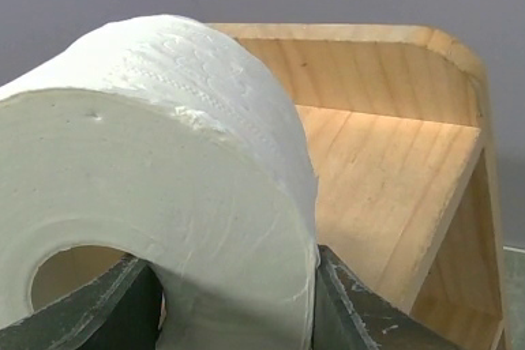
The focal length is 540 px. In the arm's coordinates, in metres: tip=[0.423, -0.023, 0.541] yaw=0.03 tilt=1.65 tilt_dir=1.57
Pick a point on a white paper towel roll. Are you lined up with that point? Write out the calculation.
White paper towel roll: at (154, 145)
Where the gripper would land if lowered vertically: (238, 253)
Error right in the image: about -0.002 m
Error up in the image: about -0.004 m
Image right, in the arm's axes = (cos(yaw), sin(yaw)) = (cos(0.03), sin(0.03)) = (1.000, 0.030)
Image up, in the arm's axes = (-sin(yaw), cos(yaw)) = (-0.030, 1.000)
Move = error right * image right + error up * image up = -0.002 * (1.000, 0.030) + (-0.004) * (-0.030, 1.000) = (-0.002, -0.004) m
New position = tip + move = (0.423, -0.023) + (-0.002, -0.004) = (0.421, -0.027) m
Distance to move = sqrt((-0.002)^2 + (-0.004)^2) = 0.004 m
Lined up (within 0.02 m)? 0.004 < 0.02, so yes
